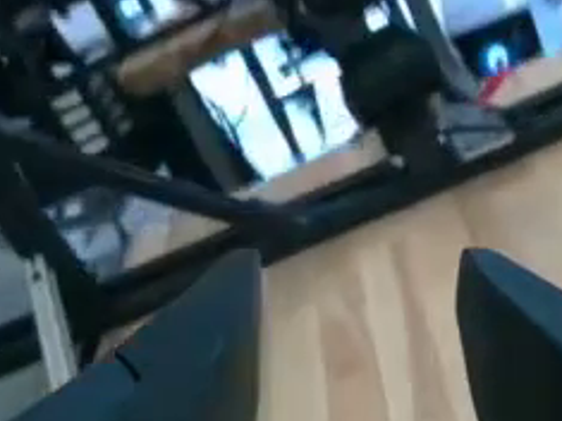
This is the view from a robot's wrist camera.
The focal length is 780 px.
Please compute the straight-line distance between the surface at 347,273 and the surface at 235,144. Answer in a sentence. -> The distance is about 131.3 cm.
The surface at 101,70 and the surface at 546,393: distance? Tell me briefly. -> Best guess: 192.5 cm.
nearer the camera? the surface at 321,173 or the surface at 235,144
Answer in a sentence. -> The surface at 321,173 sits closer.
Which is farther out, the surface at 352,264 or the surface at 101,70? Answer in a sentence. -> I'd go with the surface at 101,70.
